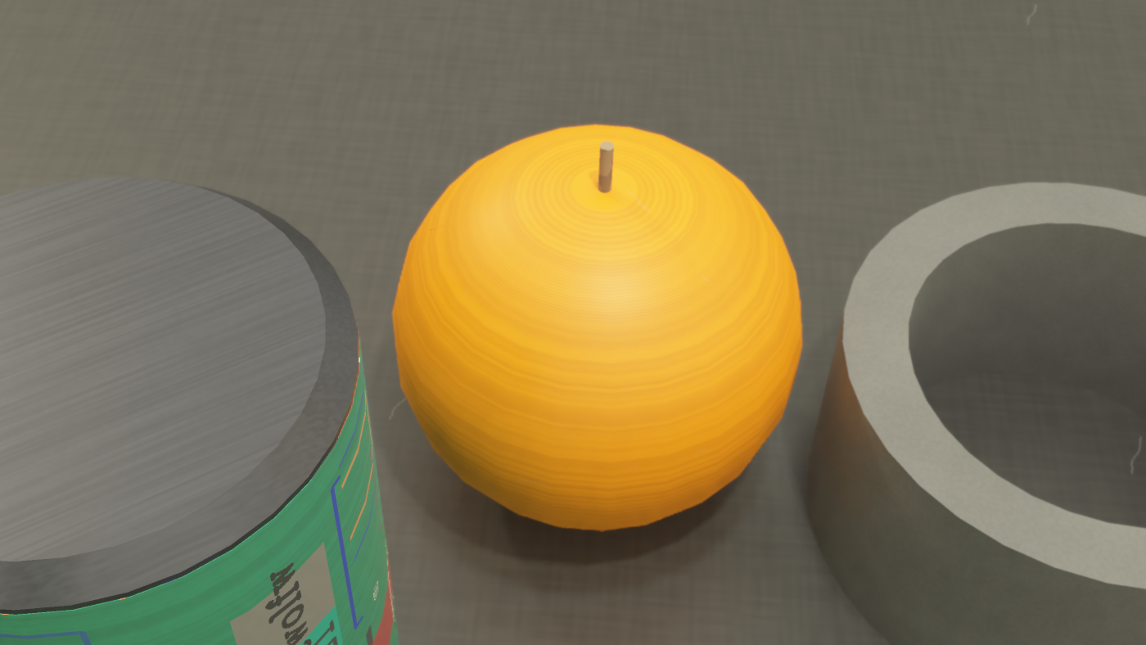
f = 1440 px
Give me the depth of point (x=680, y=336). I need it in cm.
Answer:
25.3 cm
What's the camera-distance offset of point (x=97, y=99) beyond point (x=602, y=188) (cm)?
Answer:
13.2 cm
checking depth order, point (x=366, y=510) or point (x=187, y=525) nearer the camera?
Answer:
point (x=187, y=525)
